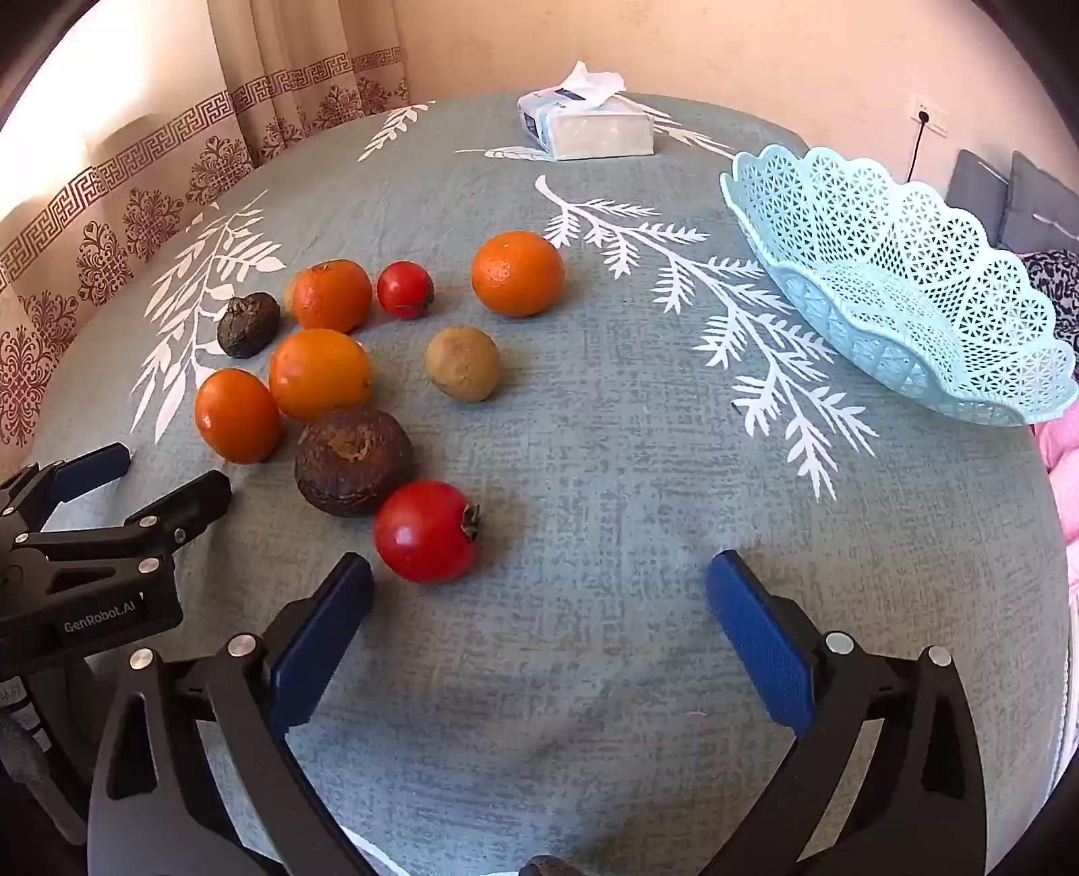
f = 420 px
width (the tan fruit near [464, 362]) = 28 mm.
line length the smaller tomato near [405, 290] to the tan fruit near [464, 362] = 60 mm.
